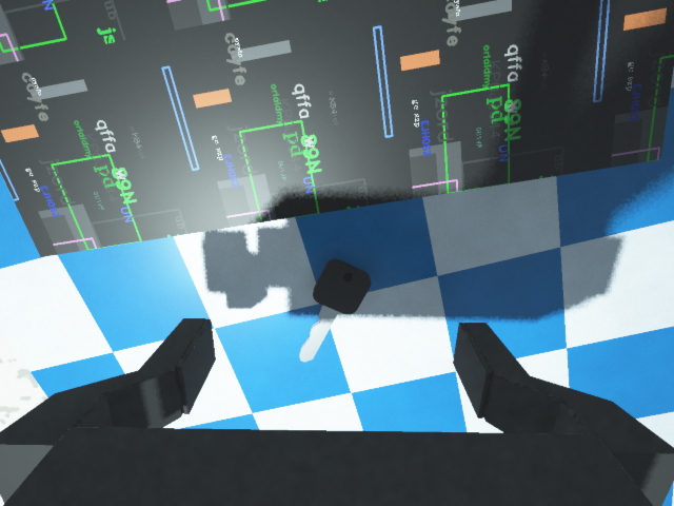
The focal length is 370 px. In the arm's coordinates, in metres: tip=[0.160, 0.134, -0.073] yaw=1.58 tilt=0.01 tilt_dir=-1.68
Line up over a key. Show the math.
Key: pixel (335, 300)
Where the gripper would land: (335, 309)
Gap right in the picture ≈ 0.000 m
Gap up in the picture ≈ 0.004 m
Picture right, in the arm's axes = (cos(yaw), sin(yaw)) = (cos(1.58), sin(1.58)) = (-0.009, 1.000)
Picture up, in the arm's axes = (-sin(yaw), cos(yaw)) = (-1.000, -0.009)
Move = gap right · picture right + gap up · picture up = 0.000 · (-0.009, 1.000) + 0.004 · (-1.000, -0.009) = (-0.004, 0.000) m
New position = tip + move = (0.160, 0.134) + (-0.004, 0.000) = (0.156, 0.134) m
Length of the move = √((-0.004)² + 0.000²) = 0.004 m
Lined up to begin with (within 0.02 m)? 0.004 < 0.02, so yes
